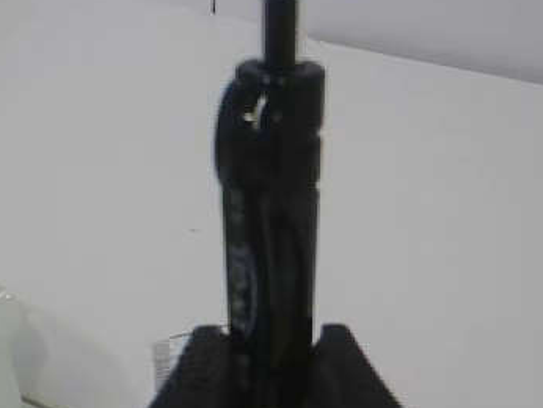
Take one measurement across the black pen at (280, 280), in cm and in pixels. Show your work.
Actual size ≈ 1.2 cm
Edge pixels: (225, 278), (313, 282)
Apparent size = √((313 - 225)² + (282 - 278)²) = 88 px
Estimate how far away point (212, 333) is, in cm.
11.4
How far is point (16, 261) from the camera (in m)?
0.466
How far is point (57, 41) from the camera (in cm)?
81.8
